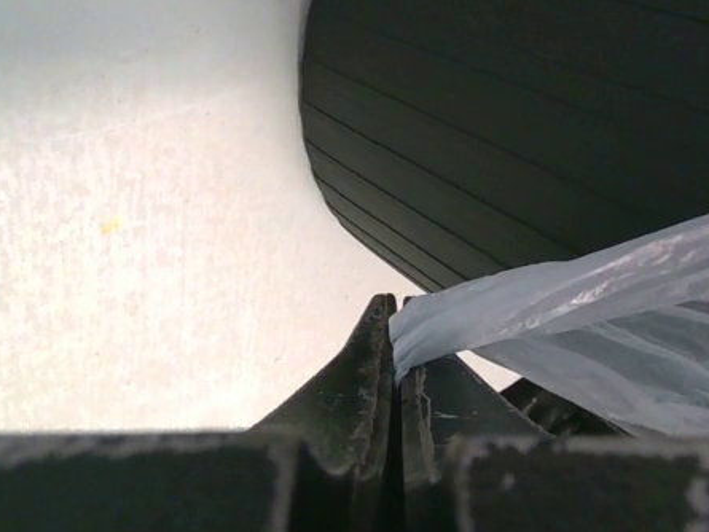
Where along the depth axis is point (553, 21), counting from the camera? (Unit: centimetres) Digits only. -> 13.6
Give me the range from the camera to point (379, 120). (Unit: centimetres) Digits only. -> 17.8
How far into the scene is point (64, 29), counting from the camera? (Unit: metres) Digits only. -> 0.150
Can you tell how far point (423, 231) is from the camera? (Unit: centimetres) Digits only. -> 18.4
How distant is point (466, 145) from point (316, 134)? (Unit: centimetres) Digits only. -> 6.1
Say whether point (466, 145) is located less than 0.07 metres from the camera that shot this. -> no
